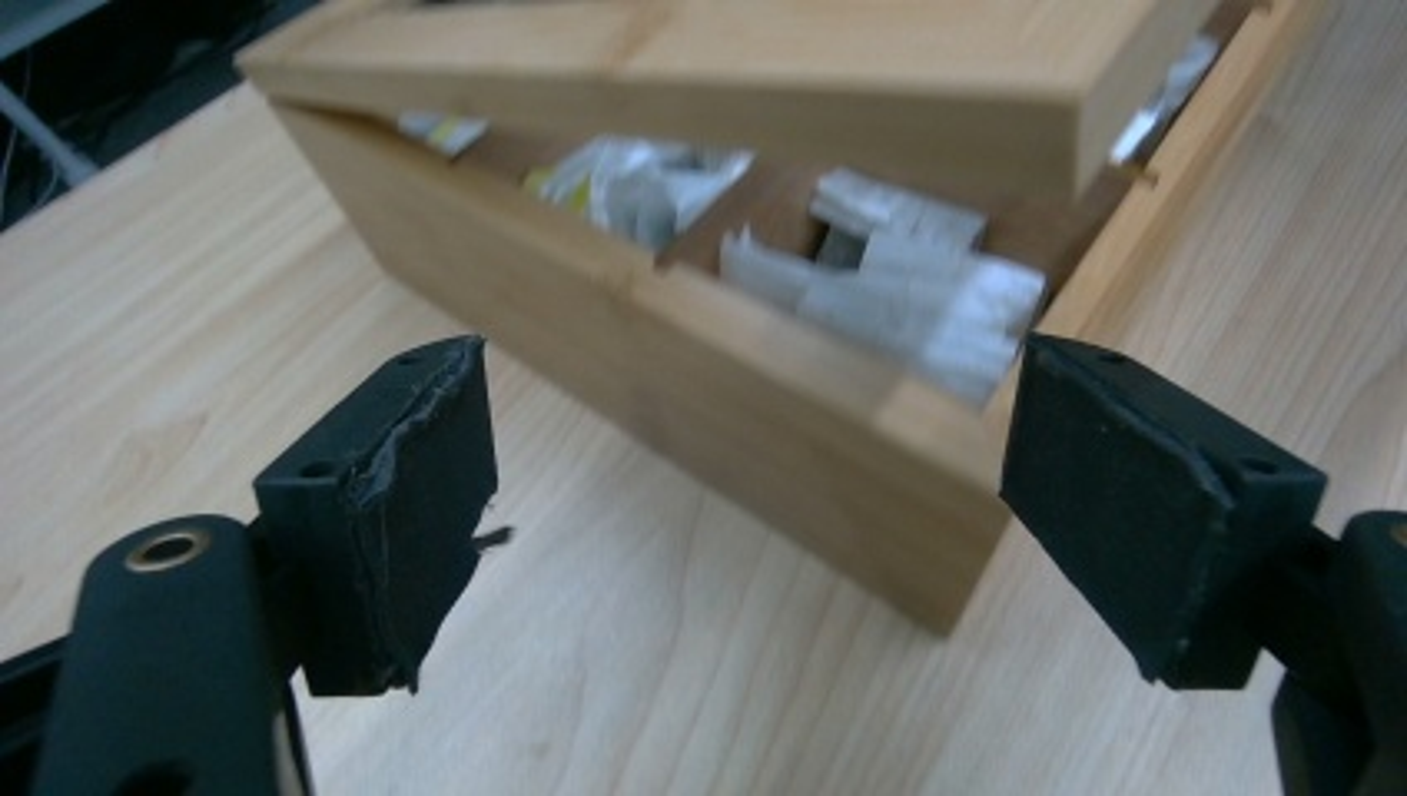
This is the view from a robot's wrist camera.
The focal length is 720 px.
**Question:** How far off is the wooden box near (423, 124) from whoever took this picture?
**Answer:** Somewhere near 18.8 cm.

